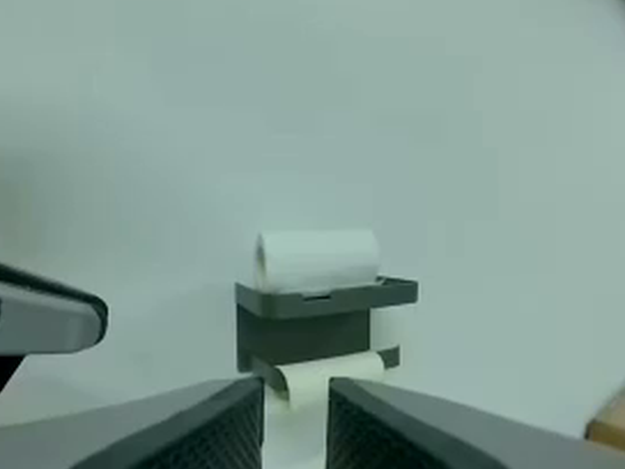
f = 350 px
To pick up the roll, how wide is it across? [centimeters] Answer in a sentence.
The width of the roll is 5.5 cm.
